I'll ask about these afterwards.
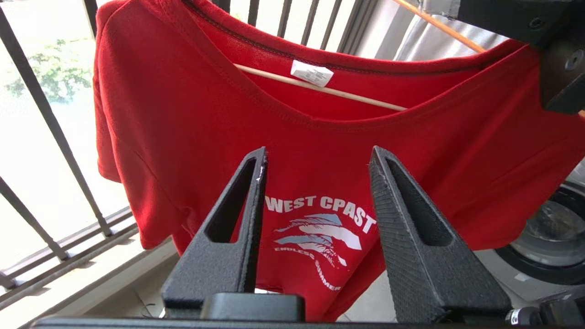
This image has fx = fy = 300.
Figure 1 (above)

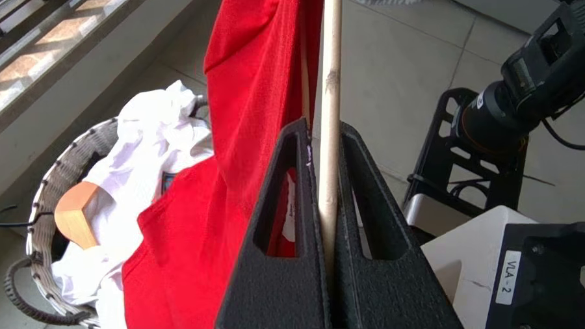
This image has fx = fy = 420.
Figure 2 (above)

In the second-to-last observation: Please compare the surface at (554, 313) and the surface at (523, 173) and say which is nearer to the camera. surface at (523, 173)
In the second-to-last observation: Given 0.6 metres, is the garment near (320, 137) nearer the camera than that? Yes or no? yes
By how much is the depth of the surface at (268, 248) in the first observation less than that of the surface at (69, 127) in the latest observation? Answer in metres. 0.485
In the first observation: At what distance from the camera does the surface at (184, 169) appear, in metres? 0.282
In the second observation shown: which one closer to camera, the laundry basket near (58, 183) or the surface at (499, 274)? surface at (499, 274)
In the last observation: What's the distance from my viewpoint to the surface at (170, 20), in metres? 1.013
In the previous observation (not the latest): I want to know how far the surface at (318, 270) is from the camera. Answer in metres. 0.383
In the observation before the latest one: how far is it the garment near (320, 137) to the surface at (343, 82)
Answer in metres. 0.048
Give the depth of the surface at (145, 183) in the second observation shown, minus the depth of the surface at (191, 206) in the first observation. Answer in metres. 0.343
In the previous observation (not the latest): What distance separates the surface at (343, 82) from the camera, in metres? 0.234
